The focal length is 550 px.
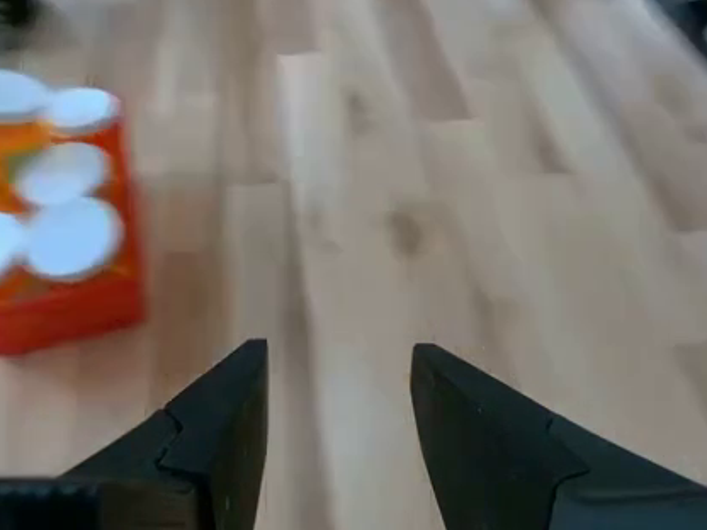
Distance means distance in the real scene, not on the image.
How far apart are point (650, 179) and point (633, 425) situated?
17.2cm

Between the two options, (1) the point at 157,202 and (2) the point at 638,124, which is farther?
(2) the point at 638,124

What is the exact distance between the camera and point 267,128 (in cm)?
40.0

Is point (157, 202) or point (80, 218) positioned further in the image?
point (157, 202)

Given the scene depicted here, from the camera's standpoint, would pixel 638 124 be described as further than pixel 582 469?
Yes

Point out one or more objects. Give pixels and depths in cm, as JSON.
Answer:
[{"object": "basket", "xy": [31, 315], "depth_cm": 25.0}]

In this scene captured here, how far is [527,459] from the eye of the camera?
6.6cm

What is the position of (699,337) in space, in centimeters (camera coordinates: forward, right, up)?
(30.1, 17.8, -3.8)

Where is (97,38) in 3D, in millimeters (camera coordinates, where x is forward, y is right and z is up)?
(474, -229, 203)

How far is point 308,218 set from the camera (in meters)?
0.35

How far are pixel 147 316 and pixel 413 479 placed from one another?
0.547 feet

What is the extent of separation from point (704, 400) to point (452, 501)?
249 mm

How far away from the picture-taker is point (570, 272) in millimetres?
325

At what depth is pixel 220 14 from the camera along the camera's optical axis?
19.41 inches

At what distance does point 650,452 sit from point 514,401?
0.23m

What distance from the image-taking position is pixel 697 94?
42.0 cm

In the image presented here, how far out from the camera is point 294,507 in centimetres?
24.5

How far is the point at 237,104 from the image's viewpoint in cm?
41.6
